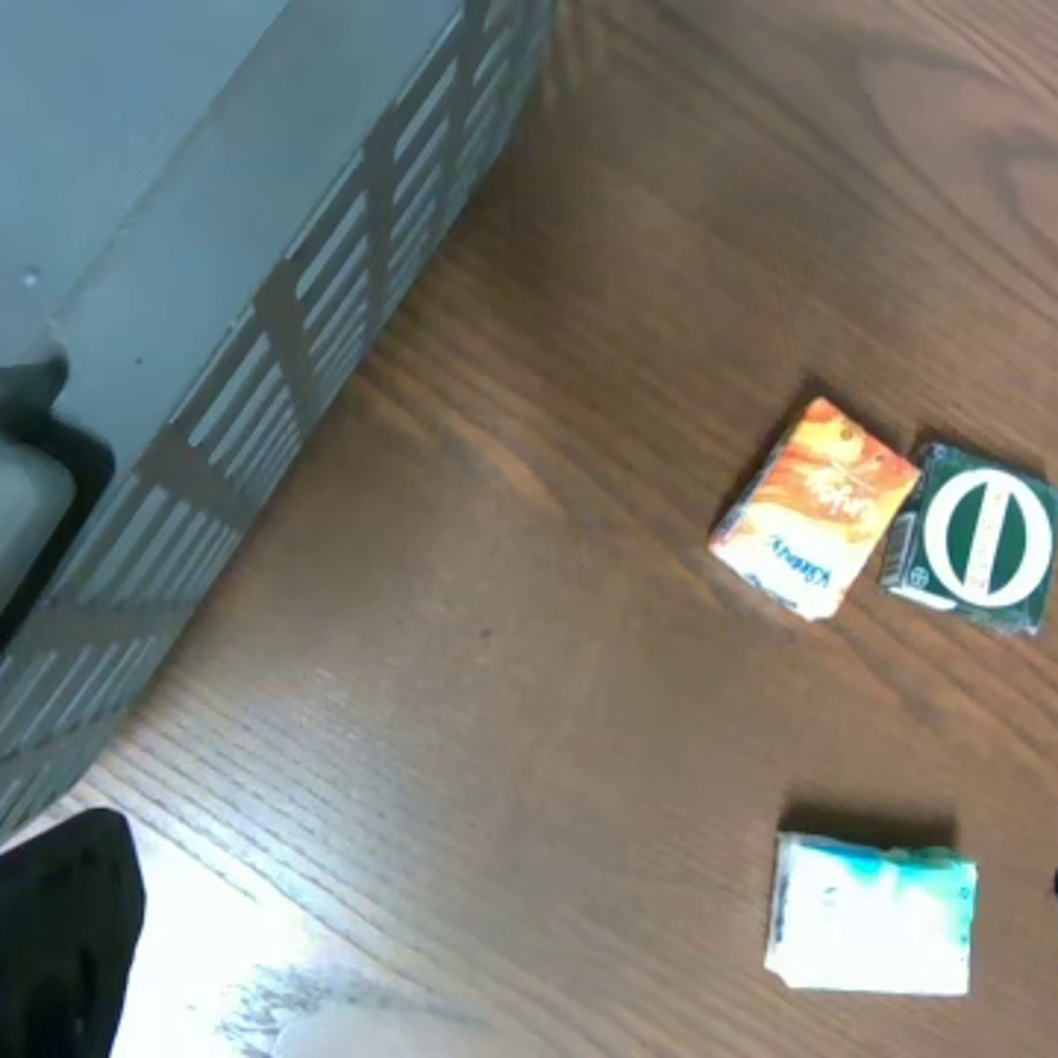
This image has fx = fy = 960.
Q: how long is the orange packet actually, not in the image
[a] 2.9 inches [b] 2.0 inches
A: a
Q: More than 3.8 inches wide: is that true of the orange packet?
[a] No [b] Yes
A: a
Q: The grey basket and the orange packet: which of them is farther from the lens?
[a] the grey basket [b] the orange packet
A: b
